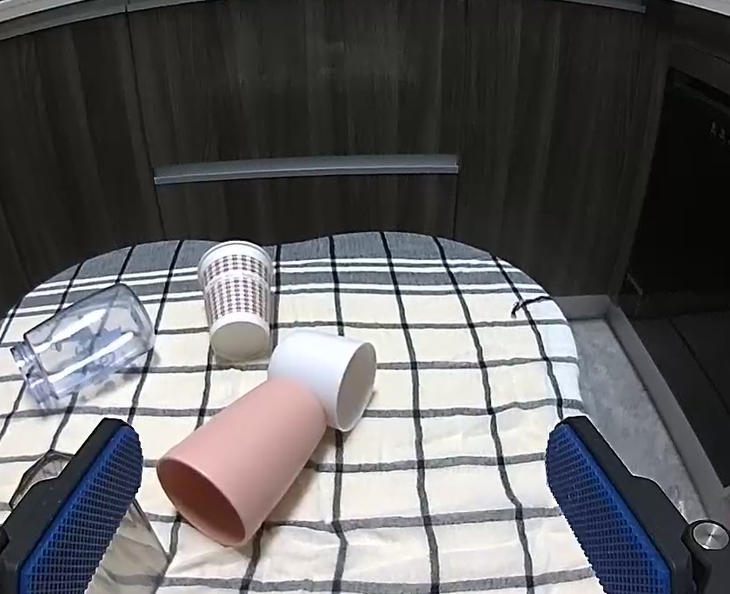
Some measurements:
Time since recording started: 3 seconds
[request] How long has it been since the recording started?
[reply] 3 seconds
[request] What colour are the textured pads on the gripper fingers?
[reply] The textured pads are blue.
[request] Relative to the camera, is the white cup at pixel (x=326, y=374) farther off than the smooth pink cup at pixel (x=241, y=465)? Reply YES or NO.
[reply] YES.
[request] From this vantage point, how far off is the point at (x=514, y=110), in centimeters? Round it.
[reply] Approximately 93 cm.
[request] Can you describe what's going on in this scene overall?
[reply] Several cups and clear containers are lying or standing on a table covered with a checked cloth. Two blue-padded gripper fingers reach in from the bottom corners. Behind the table are dark wood-grain cabinets with a long metallic handle.
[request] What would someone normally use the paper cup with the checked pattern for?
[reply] It is normally used for holding a drink.
